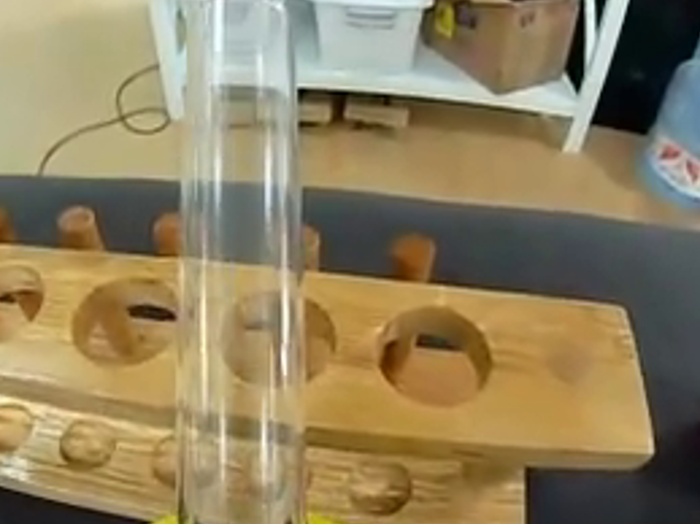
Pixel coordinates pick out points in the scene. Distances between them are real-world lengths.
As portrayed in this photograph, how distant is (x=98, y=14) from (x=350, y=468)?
241.3 cm

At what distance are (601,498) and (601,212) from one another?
1397 millimetres

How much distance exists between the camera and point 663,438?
0.617ft

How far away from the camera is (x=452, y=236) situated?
24.4 centimetres

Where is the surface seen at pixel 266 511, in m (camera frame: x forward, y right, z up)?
(0.084, -0.013, -0.040)

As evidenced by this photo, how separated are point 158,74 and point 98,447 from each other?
180.0 cm

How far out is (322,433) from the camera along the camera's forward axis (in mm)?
92

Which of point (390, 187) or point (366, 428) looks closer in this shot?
point (366, 428)

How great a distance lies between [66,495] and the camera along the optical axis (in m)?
0.149

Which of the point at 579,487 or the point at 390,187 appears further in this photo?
the point at 390,187

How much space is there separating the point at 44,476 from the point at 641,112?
6.127ft

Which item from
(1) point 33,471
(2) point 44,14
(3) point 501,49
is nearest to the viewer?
(1) point 33,471

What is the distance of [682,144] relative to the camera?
1.367 m

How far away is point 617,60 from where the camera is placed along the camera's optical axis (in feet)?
4.904

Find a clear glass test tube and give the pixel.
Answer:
[239,276]

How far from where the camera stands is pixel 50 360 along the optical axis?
96 mm

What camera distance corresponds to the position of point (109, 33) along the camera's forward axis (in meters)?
1.935

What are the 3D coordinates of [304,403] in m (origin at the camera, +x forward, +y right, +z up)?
(0.091, -0.007, -0.023)
